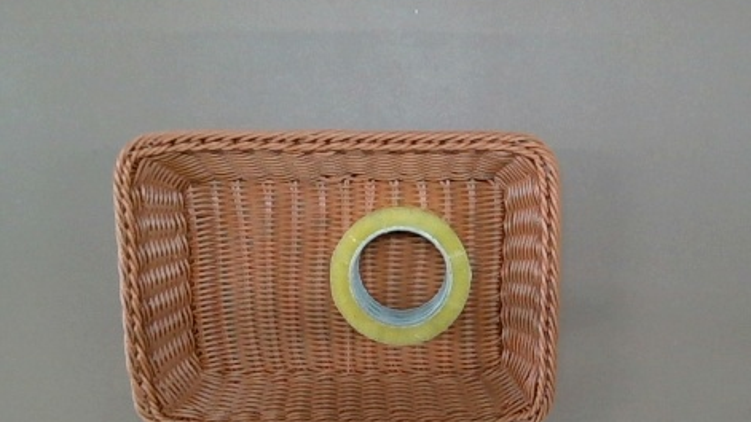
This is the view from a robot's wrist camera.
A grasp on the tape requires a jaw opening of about 11 centimetres.
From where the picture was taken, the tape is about 50 centimetres away.
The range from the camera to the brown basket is 53 centimetres.
